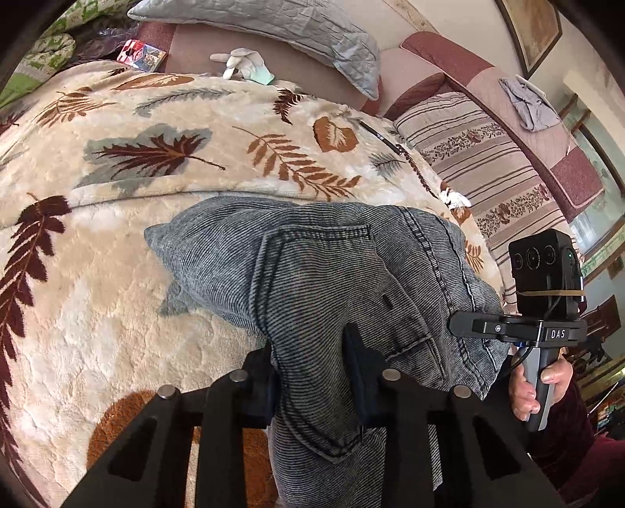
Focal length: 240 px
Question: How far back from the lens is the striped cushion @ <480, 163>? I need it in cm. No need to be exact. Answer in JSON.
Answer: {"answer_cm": 52}

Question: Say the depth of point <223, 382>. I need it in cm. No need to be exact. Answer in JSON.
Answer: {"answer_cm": 7}

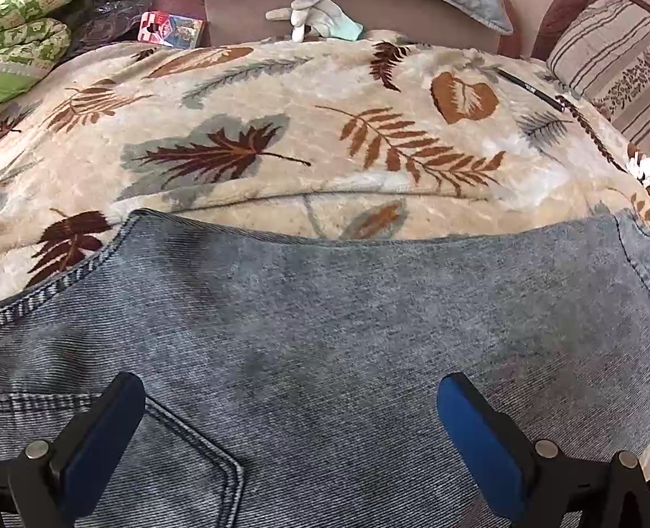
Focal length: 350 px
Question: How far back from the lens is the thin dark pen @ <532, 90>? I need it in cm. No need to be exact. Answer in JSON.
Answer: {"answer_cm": 46}

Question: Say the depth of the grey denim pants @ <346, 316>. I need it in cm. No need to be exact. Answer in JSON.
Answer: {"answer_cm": 17}

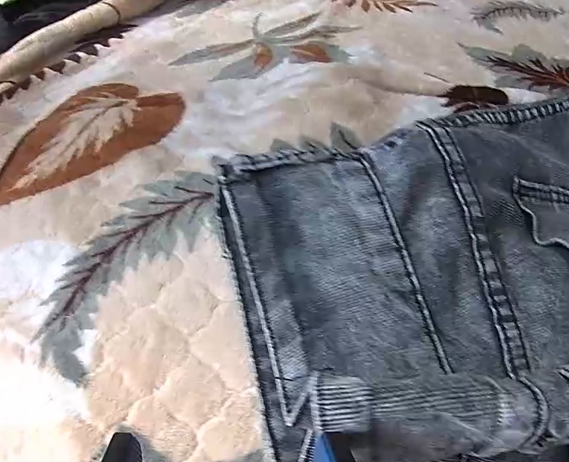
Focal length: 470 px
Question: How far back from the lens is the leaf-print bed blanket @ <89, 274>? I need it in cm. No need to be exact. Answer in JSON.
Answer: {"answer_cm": 23}

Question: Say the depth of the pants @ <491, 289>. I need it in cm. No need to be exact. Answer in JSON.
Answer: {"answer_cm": 20}

